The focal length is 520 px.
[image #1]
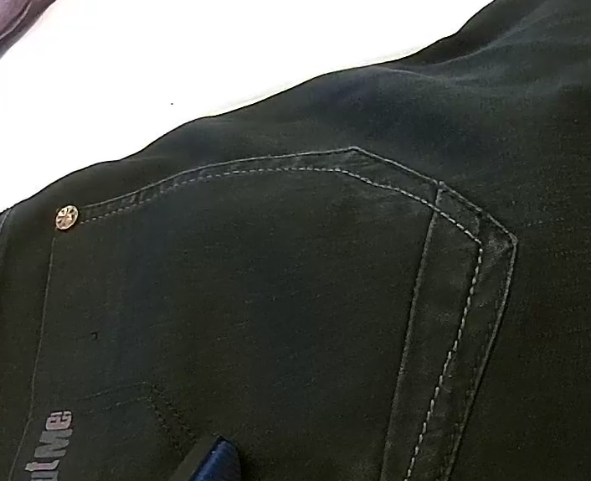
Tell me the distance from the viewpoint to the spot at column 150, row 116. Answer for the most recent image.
The spot at column 150, row 116 sits about 299 mm away.
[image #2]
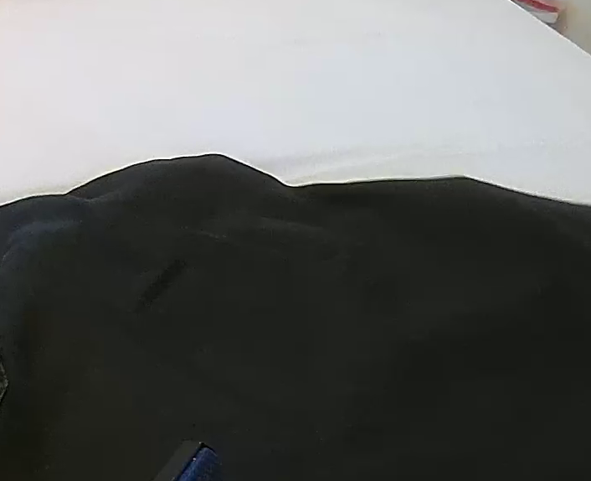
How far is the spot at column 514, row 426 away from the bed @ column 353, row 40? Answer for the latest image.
Looks like 488 mm.
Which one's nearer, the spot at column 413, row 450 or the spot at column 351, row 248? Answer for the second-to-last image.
Going with the spot at column 413, row 450.
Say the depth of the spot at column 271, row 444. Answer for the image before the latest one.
Looks like 116 mm.
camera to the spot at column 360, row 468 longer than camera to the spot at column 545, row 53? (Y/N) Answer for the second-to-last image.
N.
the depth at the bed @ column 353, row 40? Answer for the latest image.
Approximately 569 mm.
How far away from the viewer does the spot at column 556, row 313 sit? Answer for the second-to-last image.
111 mm.
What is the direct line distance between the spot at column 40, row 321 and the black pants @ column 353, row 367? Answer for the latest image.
Best guess: 153 mm.
